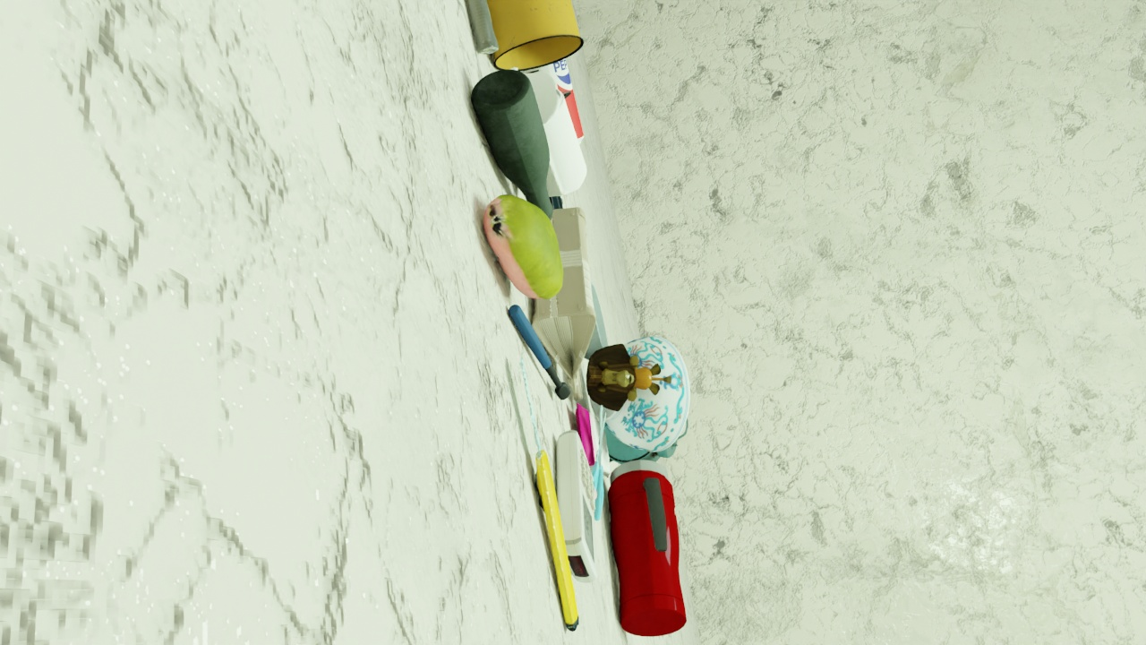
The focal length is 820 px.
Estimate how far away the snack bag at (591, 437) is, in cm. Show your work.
Edge pixels: (587, 404), (593, 465)
Real size parallel to the image plane ~ 7.4 cm
Apparent size = sqrt((593 - 587)**2 + (465 - 404)**2) = 61 px
Distance = focal length * real size / apparent size = 820 * 7.4 / 61 = 99.5 cm
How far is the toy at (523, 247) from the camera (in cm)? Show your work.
Edge pixels: (502, 194), (553, 297)
Real size parallel to the image plane ~ 9.6 cm
Apparent size = sqrt((553 - 502)**2 + (297 - 194)**2) = 115 px
Distance = focal length * real size / apparent size = 820 * 9.6 / 115 = 68.5 cm
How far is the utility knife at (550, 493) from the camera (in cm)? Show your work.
Edge pixels: (521, 356), (573, 631)
Real size parallel to the image plane ~ 22.1 cm
Apparent size = sqrt((573 - 521)**2 + (631 - 356)**2) = 280 px
Distance = focal length * real size / apparent size = 820 * 22.1 / 280 = 64.7 cm
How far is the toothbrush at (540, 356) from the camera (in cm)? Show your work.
Edge pixels: (510, 306), (567, 398)
Real size parallel to the image plane ~ 10.0 cm
Apparent size = sqrt((567 - 510)**2 + (398 - 306)**2) = 108 px
Distance = focal length * real size / apparent size = 820 * 10.0 / 108 = 75.9 cm
